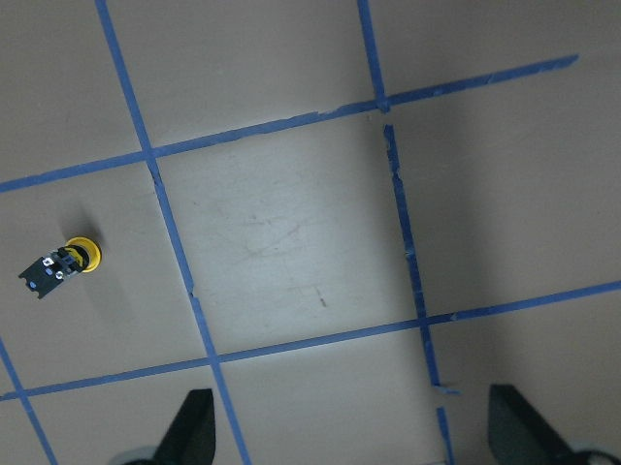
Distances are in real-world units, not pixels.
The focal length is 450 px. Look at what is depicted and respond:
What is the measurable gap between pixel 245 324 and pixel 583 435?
0.416 meters

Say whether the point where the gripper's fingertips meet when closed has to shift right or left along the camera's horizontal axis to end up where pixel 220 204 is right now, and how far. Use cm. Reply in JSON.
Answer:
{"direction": "left", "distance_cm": 10.8}

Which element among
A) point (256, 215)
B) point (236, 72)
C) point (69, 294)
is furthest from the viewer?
point (69, 294)

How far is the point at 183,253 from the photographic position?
0.482 metres

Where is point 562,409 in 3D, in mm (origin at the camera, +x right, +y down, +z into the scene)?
(286, 202, 516)

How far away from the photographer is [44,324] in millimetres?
510

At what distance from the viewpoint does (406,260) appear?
0.476m

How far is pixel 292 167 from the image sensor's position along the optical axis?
1.489 feet

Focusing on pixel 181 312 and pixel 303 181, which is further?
pixel 181 312

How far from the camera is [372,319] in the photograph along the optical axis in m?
0.494

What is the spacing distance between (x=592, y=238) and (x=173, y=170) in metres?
0.436

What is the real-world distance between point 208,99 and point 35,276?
231 mm

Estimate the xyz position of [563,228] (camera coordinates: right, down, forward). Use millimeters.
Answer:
(256, -6, 461)

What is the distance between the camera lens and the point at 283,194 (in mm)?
462

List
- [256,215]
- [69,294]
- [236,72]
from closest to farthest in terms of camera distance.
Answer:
[236,72] → [256,215] → [69,294]

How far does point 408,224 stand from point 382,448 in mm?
277

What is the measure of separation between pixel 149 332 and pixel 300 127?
284 mm

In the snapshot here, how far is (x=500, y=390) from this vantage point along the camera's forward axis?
0.138 metres

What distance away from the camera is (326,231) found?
0.470 metres

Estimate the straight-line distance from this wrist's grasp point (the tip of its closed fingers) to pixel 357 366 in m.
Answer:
0.364

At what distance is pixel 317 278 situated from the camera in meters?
0.484

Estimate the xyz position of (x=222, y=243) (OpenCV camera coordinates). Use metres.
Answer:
(-0.096, 0.010, 0.478)

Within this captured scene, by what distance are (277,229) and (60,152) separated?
9.19 inches

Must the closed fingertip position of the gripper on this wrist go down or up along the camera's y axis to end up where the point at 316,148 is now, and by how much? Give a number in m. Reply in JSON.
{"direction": "up", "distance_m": 0.143}

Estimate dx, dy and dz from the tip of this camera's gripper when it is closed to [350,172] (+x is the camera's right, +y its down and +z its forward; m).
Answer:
(0.025, -0.120, 0.293)

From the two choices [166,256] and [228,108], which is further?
[166,256]

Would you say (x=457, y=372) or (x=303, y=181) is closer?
(x=303, y=181)
